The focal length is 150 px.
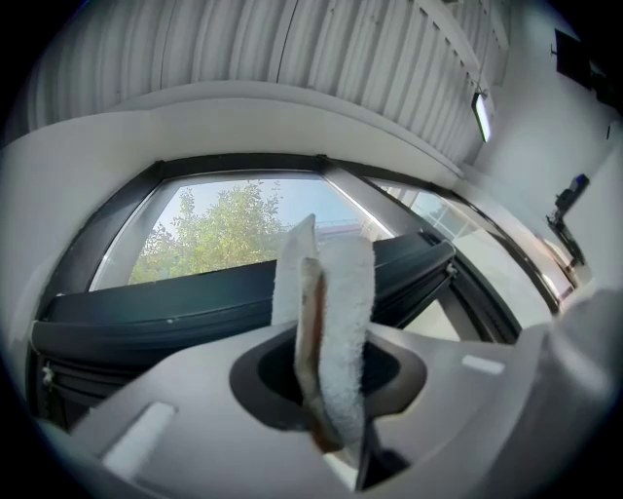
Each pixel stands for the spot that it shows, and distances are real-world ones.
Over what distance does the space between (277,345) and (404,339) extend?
0.214ft

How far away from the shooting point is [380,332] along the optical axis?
0.237 ft

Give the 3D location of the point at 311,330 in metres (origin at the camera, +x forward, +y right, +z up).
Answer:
(0.081, -0.003, -0.051)

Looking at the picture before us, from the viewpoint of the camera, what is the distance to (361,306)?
82mm

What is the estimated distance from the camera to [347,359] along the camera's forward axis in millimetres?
71

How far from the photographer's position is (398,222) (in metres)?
0.415

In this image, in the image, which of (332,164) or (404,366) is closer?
(404,366)

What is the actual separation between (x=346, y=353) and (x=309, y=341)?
0.075 feet

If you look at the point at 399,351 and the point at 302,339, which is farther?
the point at 302,339

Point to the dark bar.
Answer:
[185,302]

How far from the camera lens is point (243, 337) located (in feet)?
0.225

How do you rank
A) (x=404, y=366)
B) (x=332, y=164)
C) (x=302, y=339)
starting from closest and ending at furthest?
(x=404, y=366)
(x=302, y=339)
(x=332, y=164)

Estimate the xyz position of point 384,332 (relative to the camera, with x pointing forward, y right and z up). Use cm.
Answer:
(7.1, 3.8, -4.9)

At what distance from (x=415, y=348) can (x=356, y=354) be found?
1.29 inches

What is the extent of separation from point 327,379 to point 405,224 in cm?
43.6

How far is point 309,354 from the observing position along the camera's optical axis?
7.8 cm

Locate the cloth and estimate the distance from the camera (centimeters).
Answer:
(335, 321), 8.0 centimeters

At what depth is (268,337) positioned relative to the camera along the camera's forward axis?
7.0 cm

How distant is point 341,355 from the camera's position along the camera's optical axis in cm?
7.2
